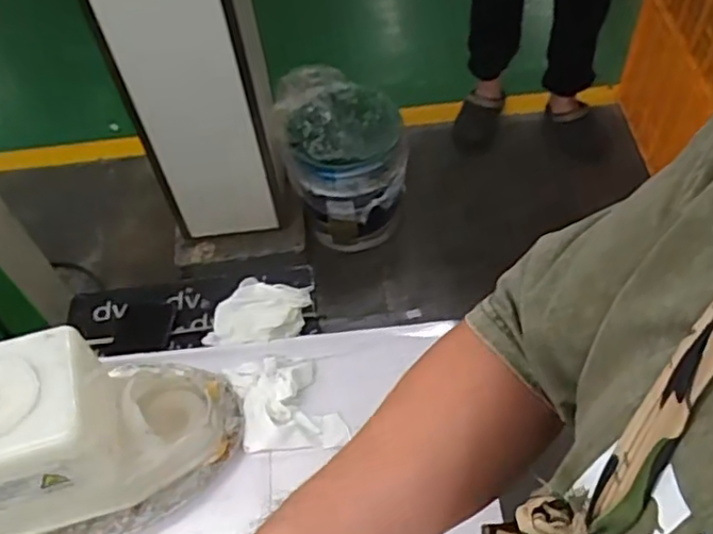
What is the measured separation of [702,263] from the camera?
258mm

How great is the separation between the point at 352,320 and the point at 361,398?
90.6 cm

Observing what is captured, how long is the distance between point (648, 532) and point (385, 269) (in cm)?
149.1

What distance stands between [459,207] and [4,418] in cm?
156.6

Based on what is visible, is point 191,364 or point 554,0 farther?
point 554,0

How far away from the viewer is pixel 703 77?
5.121ft

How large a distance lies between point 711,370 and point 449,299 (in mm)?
1552

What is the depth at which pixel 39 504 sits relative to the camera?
636 millimetres

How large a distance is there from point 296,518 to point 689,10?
5.514ft

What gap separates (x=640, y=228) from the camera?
313 mm

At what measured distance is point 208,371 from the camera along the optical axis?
0.777 meters

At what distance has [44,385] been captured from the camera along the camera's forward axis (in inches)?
24.01

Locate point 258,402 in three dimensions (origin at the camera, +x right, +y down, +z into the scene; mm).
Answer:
(-111, 153, 750)

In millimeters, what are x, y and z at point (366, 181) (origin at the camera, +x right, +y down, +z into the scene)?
(24, -195, 1597)

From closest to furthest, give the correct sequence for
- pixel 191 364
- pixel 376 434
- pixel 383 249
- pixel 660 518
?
1. pixel 660 518
2. pixel 376 434
3. pixel 191 364
4. pixel 383 249

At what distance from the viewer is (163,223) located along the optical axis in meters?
1.816

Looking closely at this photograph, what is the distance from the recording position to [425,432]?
361 millimetres

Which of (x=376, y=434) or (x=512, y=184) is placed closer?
(x=376, y=434)

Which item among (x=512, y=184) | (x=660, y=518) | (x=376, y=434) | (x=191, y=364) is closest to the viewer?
(x=660, y=518)

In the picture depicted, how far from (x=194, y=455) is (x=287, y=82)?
1.163 meters

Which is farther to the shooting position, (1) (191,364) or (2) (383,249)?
(2) (383,249)

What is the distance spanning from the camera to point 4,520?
64.5 centimetres

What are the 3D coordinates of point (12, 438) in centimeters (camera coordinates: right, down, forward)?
(-30.0, 15.0, 58.1)
